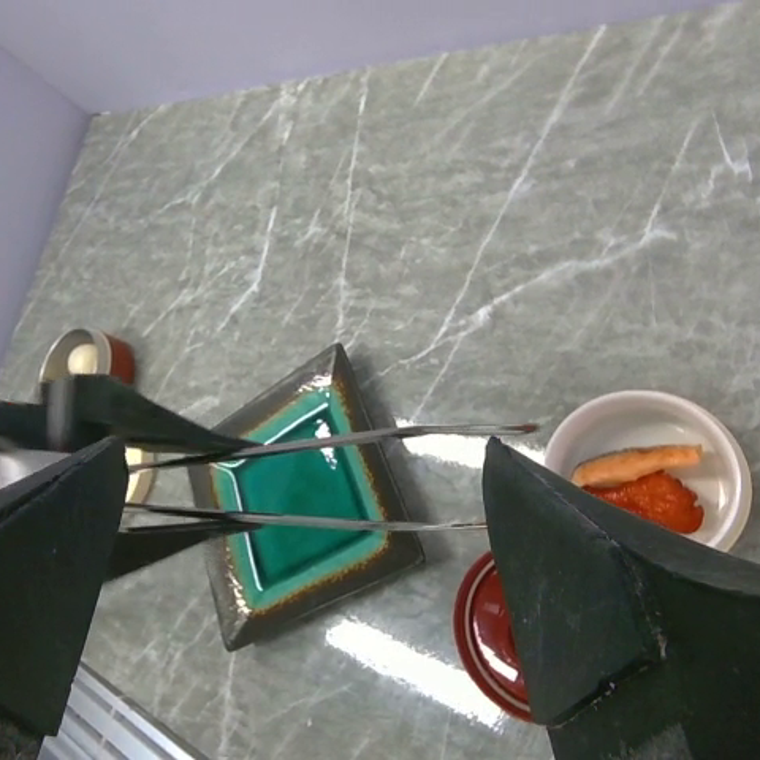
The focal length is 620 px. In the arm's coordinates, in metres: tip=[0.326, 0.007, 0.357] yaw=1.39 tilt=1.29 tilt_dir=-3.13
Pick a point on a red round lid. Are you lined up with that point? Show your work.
Red round lid: at (486, 645)
Spot straight below the gripper: (601, 552)
Error right in the picture ~ -0.084 m
Error up in the picture ~ -0.060 m
Picture right, in the arm's axes = (cos(yaw), sin(yaw)) = (cos(1.39), sin(1.39)) = (0.180, 0.984)
Picture up, in the arm's axes = (-sin(yaw), cos(yaw)) = (-0.984, 0.180)
Move = error right * picture right + error up * picture up = -0.084 * (0.180, 0.984) + (-0.060) * (-0.984, 0.180) = (0.044, -0.093) m
Target = tip + move = (0.326, 0.007) + (0.044, -0.093) = (0.370, -0.086) m
Length of the move = sqrt(0.044**2 + (-0.093)**2) = 0.103 m
Lined up (within 0.02 m)? 0.103 >= 0.02, so no
